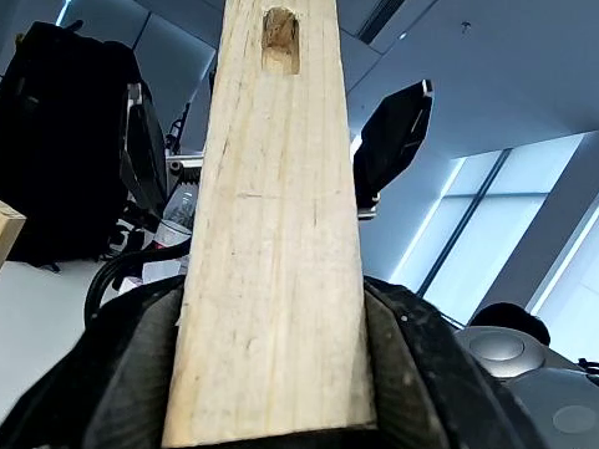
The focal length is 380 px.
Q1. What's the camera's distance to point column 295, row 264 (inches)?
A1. 3.3

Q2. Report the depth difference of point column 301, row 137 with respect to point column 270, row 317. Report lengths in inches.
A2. 1.1

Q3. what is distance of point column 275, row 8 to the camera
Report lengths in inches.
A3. 5.0

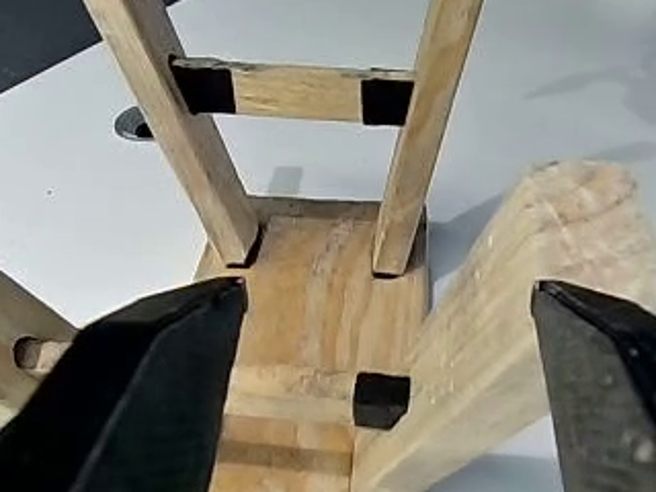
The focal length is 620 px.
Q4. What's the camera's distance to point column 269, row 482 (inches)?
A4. 11.2

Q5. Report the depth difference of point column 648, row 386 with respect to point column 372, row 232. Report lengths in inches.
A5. -12.9

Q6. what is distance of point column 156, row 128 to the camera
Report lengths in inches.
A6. 11.3

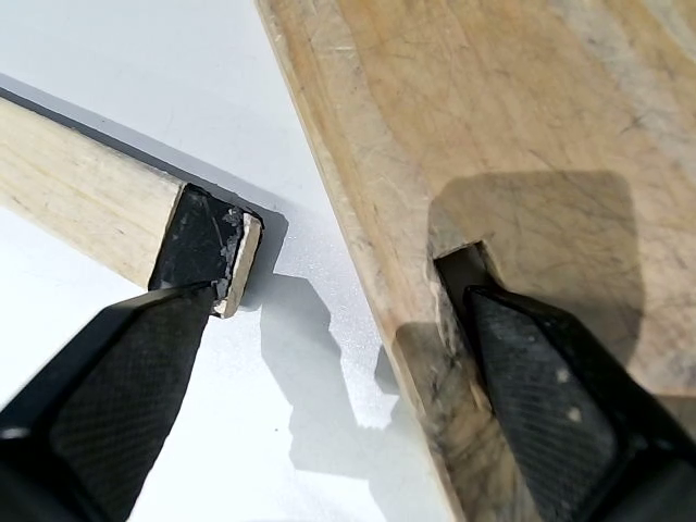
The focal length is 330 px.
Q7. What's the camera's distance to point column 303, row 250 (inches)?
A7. 4.7

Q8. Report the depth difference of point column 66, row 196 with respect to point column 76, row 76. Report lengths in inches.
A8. -0.9

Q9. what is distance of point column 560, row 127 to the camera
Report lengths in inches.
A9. 3.7

